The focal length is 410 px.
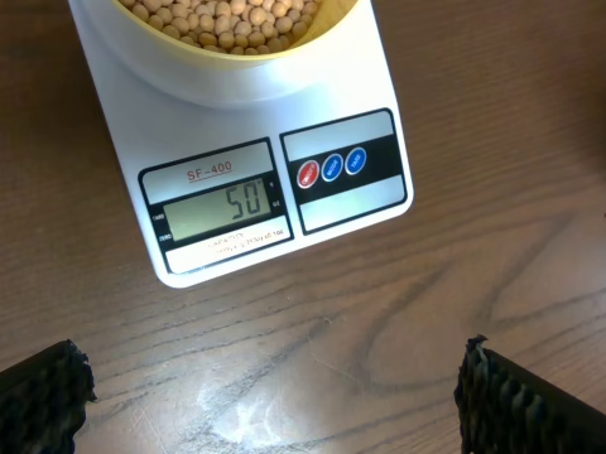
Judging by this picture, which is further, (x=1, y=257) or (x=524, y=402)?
(x=1, y=257)

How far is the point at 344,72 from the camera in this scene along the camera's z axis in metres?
0.221

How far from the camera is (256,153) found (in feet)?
0.682

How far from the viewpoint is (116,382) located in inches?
8.15

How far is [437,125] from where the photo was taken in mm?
269

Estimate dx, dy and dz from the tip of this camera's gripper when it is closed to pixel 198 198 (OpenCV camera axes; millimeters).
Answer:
(-45, -48, 105)

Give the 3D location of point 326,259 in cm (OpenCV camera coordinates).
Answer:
(1.3, 1.9, 24.4)

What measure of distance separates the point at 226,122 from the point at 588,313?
0.295 metres

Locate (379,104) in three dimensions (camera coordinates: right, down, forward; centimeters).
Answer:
(4.2, -6.8, 23.0)

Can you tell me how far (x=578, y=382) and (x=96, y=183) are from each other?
35.3 centimetres

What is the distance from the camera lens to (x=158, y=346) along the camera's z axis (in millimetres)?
214

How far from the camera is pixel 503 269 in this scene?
0.941 feet

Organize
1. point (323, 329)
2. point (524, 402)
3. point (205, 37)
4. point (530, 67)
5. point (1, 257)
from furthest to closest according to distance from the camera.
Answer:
point (530, 67)
point (323, 329)
point (1, 257)
point (205, 37)
point (524, 402)

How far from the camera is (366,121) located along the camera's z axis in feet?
0.747

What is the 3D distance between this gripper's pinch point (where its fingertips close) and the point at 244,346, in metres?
0.141

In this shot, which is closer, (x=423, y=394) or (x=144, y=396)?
(x=144, y=396)

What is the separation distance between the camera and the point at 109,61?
0.182 metres

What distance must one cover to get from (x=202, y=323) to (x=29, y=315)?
8.5 cm

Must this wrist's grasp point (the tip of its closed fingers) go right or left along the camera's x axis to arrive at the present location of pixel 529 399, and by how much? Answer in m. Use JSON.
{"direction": "right", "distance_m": 0.049}

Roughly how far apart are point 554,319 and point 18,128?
35.6 centimetres

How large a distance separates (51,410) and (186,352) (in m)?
0.140

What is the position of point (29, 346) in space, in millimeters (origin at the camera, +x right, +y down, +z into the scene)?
(-136, 59, 193)

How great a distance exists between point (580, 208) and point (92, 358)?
337 mm

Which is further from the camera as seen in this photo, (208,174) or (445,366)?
(445,366)

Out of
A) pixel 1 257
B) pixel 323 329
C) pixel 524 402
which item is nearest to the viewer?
pixel 524 402

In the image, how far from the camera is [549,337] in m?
0.301

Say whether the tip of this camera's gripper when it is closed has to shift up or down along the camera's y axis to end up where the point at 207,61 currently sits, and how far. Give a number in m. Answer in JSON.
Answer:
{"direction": "up", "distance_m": 0.096}
